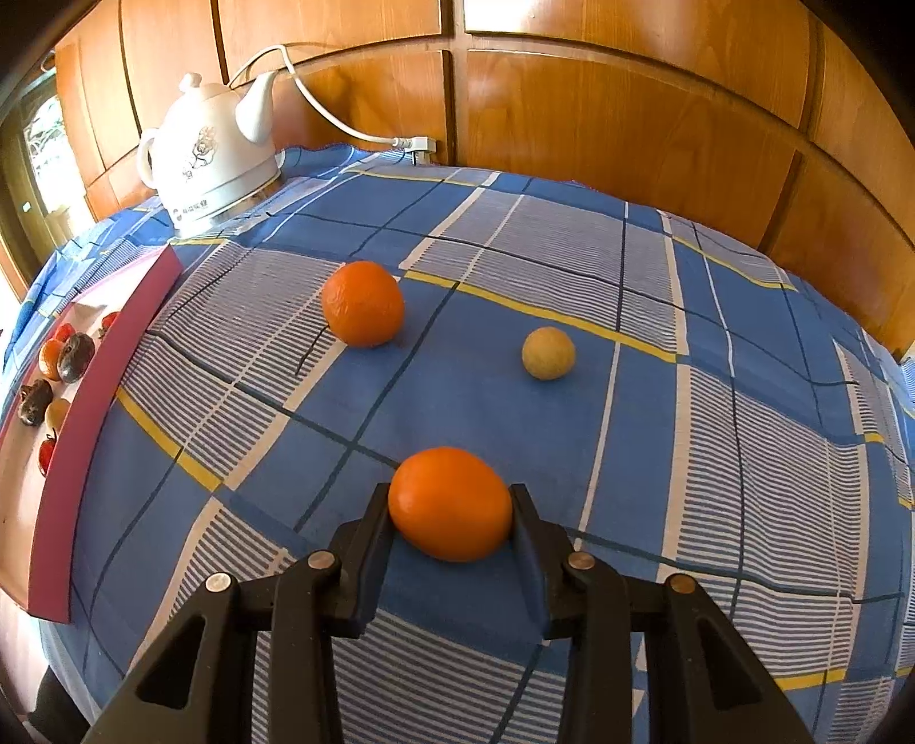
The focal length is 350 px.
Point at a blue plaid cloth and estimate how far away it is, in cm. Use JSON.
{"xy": [629, 458], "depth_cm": 13.2}
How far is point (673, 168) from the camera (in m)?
0.250
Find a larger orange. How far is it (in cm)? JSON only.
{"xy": [362, 304], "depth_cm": 14.6}
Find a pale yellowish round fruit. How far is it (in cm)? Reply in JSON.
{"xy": [548, 353], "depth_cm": 14.7}
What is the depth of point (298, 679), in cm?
4.2
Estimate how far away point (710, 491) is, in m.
0.120
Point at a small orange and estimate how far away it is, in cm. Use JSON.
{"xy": [450, 504], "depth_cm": 9.7}
